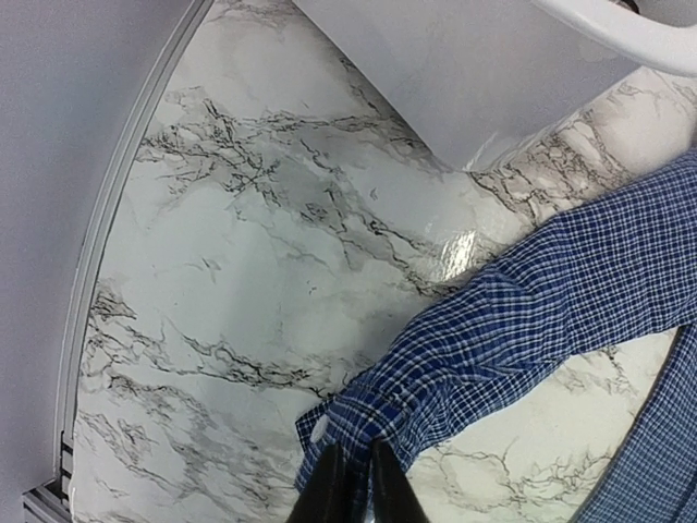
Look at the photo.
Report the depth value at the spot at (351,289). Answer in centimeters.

21.1

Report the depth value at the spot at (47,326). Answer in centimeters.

20.4

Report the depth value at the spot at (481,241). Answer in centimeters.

21.0

